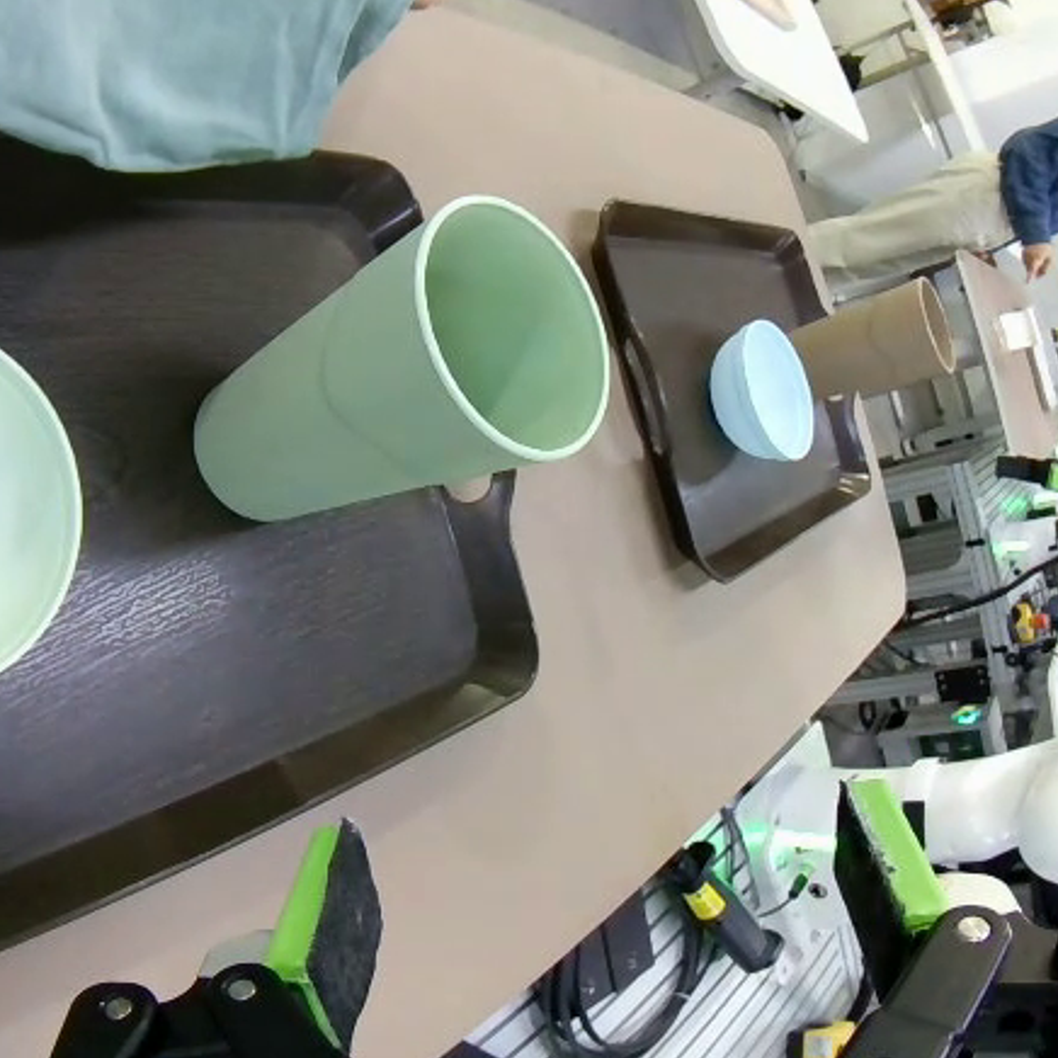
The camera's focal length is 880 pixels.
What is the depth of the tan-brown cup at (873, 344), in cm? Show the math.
Actual size ≈ 8.3 cm
Edges: (858, 299), (888, 389)
Size in pixels = √((888 − 858)² + (389 − 299)²) = 95 px
Depth = focal length × actual size / size in pixels = 880 × 8.3 / 95 = 76.9 cm
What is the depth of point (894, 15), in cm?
338.0
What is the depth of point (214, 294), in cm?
36.7
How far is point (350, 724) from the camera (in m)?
0.38
